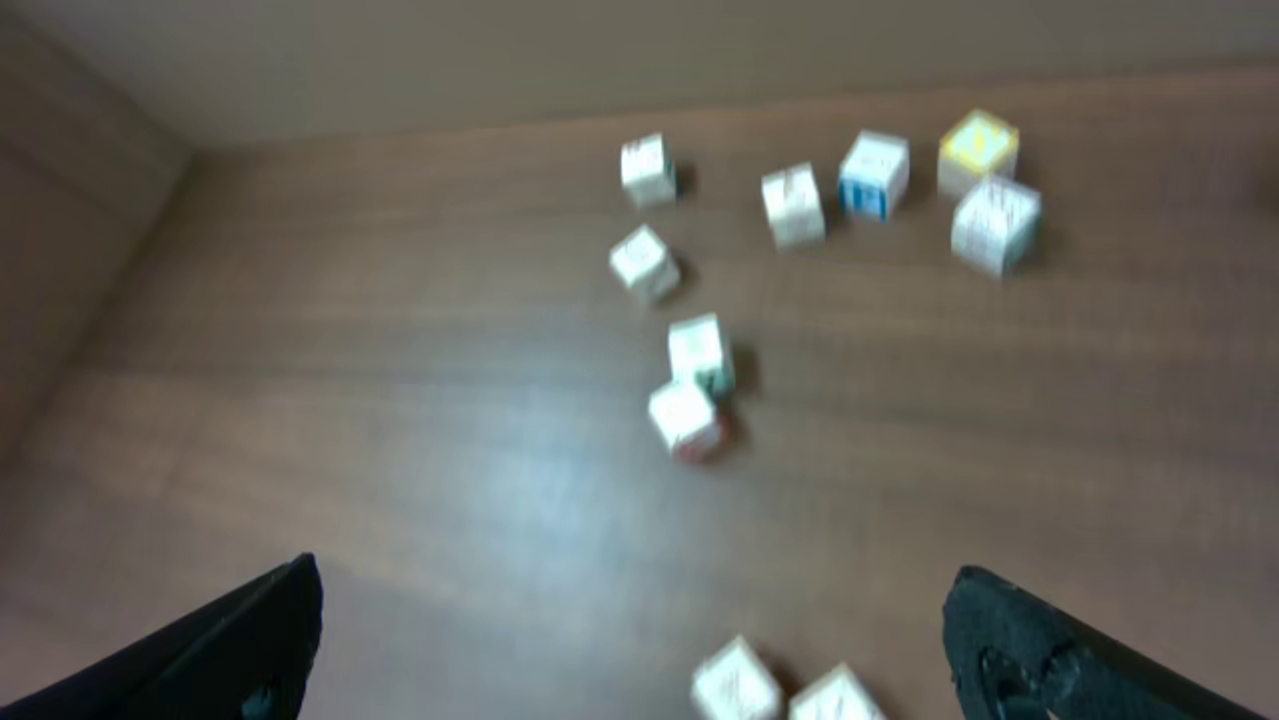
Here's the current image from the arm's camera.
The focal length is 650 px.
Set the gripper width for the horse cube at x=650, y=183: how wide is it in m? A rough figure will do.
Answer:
Just about 0.04 m.
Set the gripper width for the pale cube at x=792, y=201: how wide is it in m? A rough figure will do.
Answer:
Just about 0.03 m.
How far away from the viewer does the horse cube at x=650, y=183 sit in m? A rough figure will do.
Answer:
That's 0.44 m.
